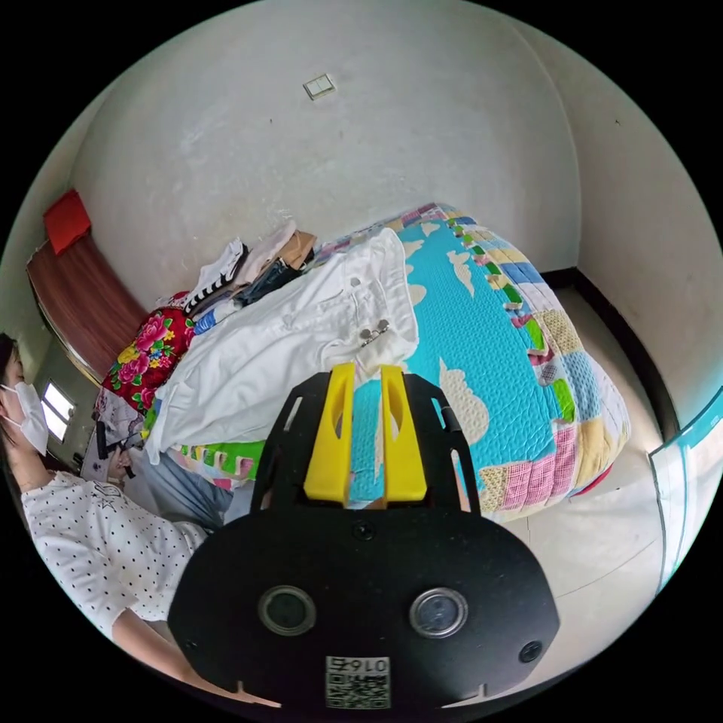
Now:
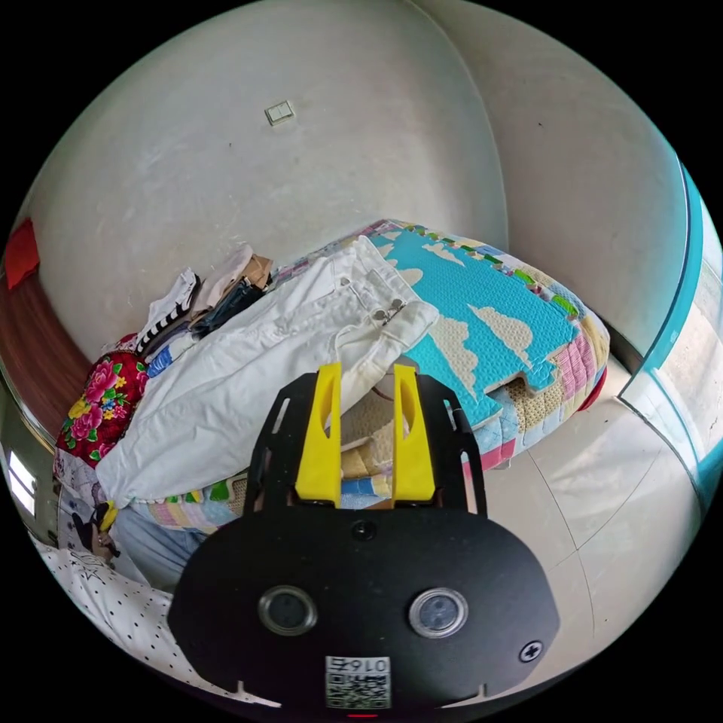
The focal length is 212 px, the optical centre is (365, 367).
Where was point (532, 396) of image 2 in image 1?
hidden
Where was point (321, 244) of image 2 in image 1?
[367, 223]
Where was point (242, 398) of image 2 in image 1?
[235, 392]
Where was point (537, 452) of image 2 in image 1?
hidden
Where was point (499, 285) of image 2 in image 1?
[499, 336]
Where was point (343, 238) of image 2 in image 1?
[390, 219]
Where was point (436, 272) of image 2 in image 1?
[442, 294]
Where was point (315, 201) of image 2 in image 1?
[361, 178]
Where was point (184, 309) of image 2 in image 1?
[228, 279]
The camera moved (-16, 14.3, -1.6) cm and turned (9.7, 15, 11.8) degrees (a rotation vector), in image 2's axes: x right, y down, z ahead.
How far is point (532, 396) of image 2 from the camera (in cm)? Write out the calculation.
Same point in image 1: hidden, so can't triangulate
Depth by eye ~ 23.5 cm
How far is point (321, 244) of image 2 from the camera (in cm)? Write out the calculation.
Same point in image 1: (367, 223)
Lens distortion: too large to triangulate
Depth by eye ~ 114.8 cm
